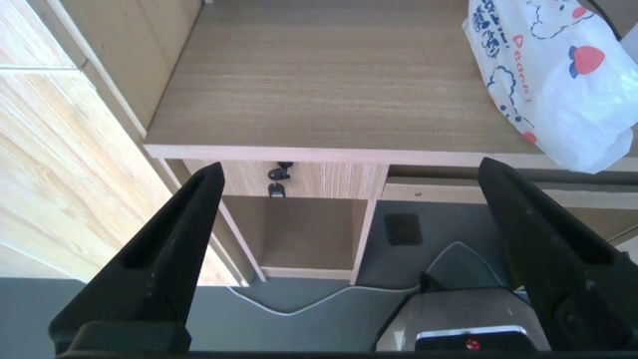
the spot at pixel x=279, y=159 distance from viewpoint = 43.0 cm
distance the spot at pixel x=279, y=159 to the spot at pixel x=270, y=188 = 6.4 cm
the spot at pixel x=270, y=188 depth estimate = 47.7 cm
Euclidean distance the spot at pixel x=101, y=322 to the spot at pixel x=52, y=151 = 49.2 cm
range to the spot at pixel x=57, y=204 = 56.9 cm
camera distance difference the spot at pixel x=441, y=63 vs the spot at pixel x=52, y=151 = 6.9 cm
estimated depth of the spot at pixel x=479, y=100 = 46.2 cm
